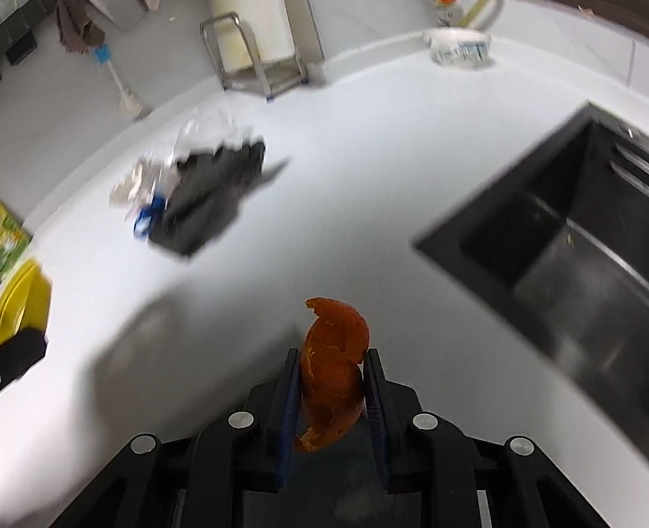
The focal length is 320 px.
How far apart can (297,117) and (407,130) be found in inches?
6.12

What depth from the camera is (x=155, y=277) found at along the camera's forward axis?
263mm

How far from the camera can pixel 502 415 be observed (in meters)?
0.135

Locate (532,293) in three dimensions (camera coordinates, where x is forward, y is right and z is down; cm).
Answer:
(37.7, 29.0, 3.7)

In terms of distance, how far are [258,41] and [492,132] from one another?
1.134 feet

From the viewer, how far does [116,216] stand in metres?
0.366

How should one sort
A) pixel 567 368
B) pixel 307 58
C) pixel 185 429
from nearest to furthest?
pixel 567 368 → pixel 185 429 → pixel 307 58

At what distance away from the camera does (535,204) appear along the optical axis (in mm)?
278

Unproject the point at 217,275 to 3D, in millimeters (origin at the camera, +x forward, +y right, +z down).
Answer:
(245, -85, 8)

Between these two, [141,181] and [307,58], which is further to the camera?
[307,58]

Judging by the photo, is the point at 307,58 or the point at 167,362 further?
the point at 307,58

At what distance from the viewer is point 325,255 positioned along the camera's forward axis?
231mm

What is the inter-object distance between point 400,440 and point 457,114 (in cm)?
36.7

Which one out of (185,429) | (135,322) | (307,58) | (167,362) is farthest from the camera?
(307,58)

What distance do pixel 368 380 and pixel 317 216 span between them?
0.587 ft

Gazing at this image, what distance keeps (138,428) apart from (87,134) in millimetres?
591

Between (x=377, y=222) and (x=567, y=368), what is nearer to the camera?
(x=567, y=368)

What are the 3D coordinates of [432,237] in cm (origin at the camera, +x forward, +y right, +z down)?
(21.9, 7.7, -2.0)

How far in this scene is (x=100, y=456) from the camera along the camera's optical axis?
164 mm

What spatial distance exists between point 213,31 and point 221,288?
560 millimetres

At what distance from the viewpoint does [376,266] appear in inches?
8.45

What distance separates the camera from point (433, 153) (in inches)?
11.12

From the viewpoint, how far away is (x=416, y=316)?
18.5 centimetres
